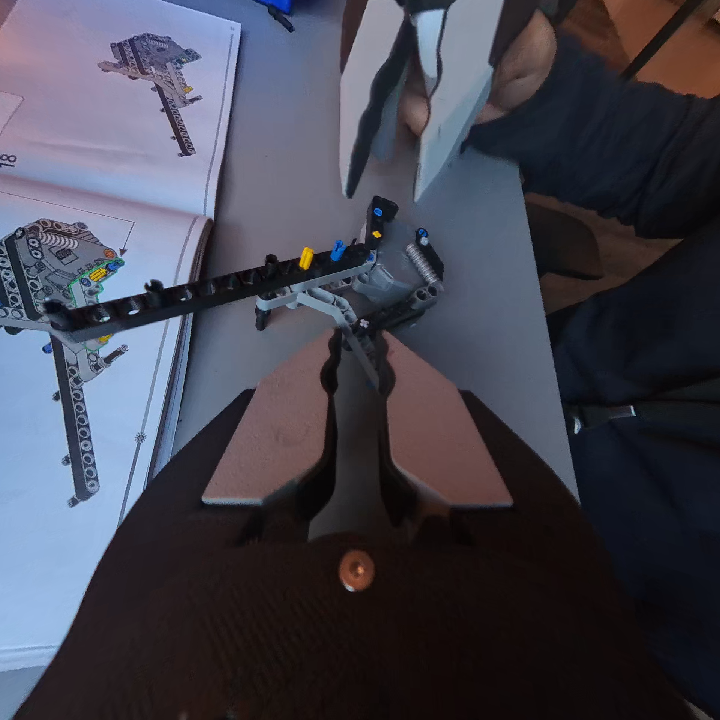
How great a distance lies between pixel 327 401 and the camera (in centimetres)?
9.1

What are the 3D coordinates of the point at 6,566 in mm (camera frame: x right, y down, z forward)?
(-122, 71, 104)

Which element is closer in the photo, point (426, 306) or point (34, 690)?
point (34, 690)

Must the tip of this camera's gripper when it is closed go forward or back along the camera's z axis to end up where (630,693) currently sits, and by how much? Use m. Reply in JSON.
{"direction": "back", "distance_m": 0.113}

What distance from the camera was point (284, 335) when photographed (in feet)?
0.54

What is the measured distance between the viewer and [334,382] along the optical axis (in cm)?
11.1

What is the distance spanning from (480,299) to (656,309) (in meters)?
0.14

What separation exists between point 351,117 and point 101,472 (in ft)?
0.66

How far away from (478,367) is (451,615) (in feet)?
0.54

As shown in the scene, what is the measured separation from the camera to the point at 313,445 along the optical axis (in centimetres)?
7.6

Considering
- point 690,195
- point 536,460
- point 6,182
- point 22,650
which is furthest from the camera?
point 690,195

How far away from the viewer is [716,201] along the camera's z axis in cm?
25.9

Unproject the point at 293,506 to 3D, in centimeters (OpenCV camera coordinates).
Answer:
(-1.5, 3.3, 6.8)

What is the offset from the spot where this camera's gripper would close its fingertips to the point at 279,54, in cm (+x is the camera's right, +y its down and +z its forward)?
(-6.4, -23.1, 9.1)

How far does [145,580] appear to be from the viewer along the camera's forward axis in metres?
0.05

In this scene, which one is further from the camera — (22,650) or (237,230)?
(237,230)

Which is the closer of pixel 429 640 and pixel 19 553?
pixel 429 640

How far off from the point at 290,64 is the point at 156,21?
0.09m

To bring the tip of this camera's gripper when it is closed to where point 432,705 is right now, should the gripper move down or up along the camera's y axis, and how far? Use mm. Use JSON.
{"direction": "down", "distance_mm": 58}

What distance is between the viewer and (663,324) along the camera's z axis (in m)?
0.23

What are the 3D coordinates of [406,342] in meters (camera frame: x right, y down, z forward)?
(0.028, -0.010, 0.184)

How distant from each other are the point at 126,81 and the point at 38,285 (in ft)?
0.52

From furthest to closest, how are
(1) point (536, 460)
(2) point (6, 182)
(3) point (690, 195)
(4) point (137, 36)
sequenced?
(3) point (690, 195) > (4) point (137, 36) > (2) point (6, 182) > (1) point (536, 460)

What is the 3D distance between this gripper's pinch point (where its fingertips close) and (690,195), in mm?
338

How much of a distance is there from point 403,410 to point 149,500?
63 mm

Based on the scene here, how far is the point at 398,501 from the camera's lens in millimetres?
73

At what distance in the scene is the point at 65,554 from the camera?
109 mm
